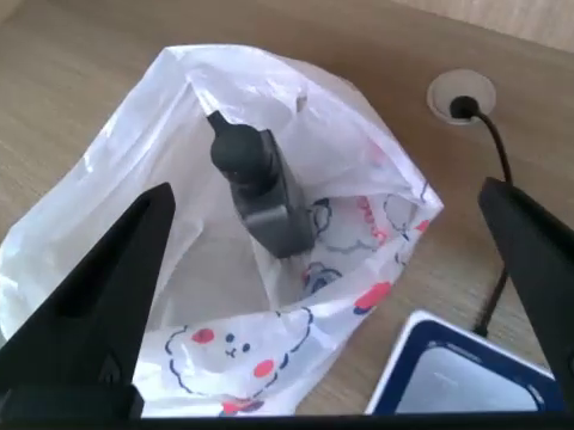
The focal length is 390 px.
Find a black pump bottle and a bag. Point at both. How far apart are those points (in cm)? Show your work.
Black pump bottle: pixel (261, 196), depth ≈ 24.3 cm
Bag: pixel (212, 346), depth ≈ 23.6 cm
Difference in the image plane ≈ 9.6 cm
Depth difference = 24.3 - 23.6 = 0.7 cm
Total distance = √(difference in the image plane² + depth difference²) = √(9.6² + 0.7²) = 9.6 cm
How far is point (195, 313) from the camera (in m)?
0.32
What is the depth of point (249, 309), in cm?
31.2
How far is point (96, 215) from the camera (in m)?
0.32
